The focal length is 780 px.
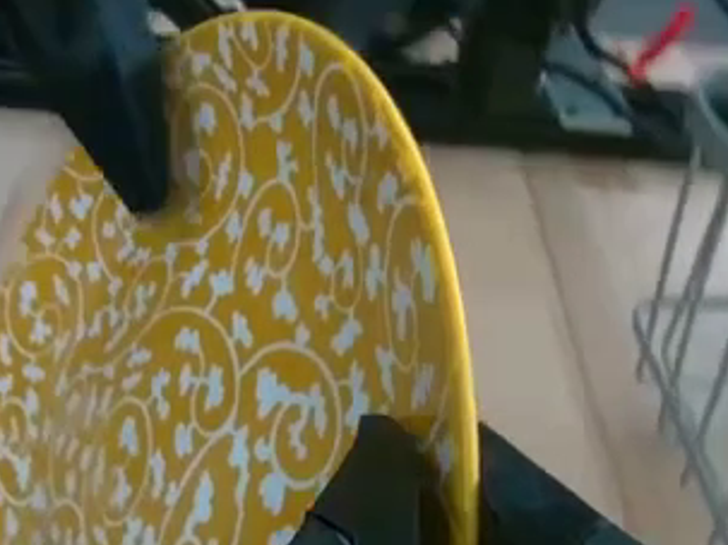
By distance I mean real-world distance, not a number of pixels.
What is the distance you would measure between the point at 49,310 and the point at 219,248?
0.062 meters

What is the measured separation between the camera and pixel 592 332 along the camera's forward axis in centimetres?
37.6

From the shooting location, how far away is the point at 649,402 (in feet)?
1.129

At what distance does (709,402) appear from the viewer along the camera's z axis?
1.140 ft

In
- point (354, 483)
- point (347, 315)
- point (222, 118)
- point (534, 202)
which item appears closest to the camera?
point (354, 483)

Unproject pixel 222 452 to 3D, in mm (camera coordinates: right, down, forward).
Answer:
(-25, 32, 140)

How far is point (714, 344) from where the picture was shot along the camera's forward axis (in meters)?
0.375

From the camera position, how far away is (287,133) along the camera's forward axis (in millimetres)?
140

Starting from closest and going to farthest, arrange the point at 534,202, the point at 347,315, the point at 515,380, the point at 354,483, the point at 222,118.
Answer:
the point at 354,483 → the point at 347,315 → the point at 222,118 → the point at 515,380 → the point at 534,202

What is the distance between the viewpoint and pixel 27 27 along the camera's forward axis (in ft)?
0.593

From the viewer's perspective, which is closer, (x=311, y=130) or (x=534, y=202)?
(x=311, y=130)

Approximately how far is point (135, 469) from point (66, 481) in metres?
0.025

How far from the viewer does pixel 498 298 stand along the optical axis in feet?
1.271

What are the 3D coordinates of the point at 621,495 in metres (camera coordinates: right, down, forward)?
(0.102, 0.088, 0.302)

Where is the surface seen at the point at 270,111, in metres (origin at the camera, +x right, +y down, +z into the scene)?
(-0.017, -0.029, 0.145)

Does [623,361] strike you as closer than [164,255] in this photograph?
No

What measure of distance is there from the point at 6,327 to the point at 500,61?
32.9 centimetres

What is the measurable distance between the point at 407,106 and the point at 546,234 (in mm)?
117

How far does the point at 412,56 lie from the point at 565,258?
0.539 feet

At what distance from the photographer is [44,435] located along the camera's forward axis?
181 mm

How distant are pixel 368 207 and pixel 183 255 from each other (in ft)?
0.194

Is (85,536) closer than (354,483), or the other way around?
(354,483)

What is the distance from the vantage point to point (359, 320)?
11.7 centimetres
